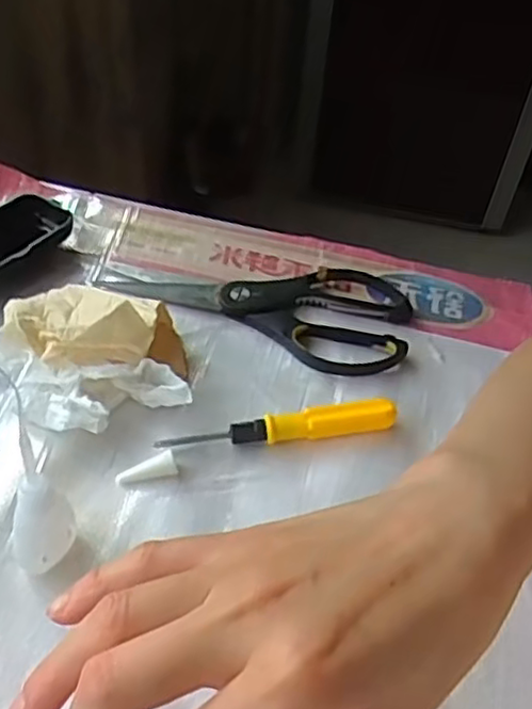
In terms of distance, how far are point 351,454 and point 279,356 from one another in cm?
9.0

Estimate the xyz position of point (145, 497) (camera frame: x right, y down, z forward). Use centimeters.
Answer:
(-6.8, 8.1, 40.1)

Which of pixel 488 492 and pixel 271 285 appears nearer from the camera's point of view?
pixel 488 492

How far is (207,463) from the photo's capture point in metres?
0.417

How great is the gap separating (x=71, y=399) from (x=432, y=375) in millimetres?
239

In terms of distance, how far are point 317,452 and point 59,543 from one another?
156 mm

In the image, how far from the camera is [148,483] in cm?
40.5

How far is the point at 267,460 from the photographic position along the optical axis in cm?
42.1

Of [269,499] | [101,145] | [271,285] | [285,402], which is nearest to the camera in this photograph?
[269,499]

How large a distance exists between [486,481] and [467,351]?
260 mm

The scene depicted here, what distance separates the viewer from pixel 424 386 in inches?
18.91

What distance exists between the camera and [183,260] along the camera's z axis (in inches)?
21.50

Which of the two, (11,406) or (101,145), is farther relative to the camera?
(101,145)

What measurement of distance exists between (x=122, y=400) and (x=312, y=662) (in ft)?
0.891

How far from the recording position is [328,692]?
0.627 ft

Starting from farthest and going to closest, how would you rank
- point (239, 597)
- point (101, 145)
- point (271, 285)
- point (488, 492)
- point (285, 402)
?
point (101, 145), point (271, 285), point (285, 402), point (488, 492), point (239, 597)

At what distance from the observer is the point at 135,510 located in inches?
15.56

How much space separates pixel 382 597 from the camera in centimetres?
21.3

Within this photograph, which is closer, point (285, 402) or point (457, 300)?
point (285, 402)

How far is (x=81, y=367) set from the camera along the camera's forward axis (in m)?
0.423

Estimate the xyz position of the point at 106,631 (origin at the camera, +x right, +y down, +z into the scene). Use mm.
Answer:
(-48, 83, 210)

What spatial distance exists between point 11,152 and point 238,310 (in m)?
1.217

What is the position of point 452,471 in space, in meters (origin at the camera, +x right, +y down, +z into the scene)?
(0.068, 0.043, 0.262)
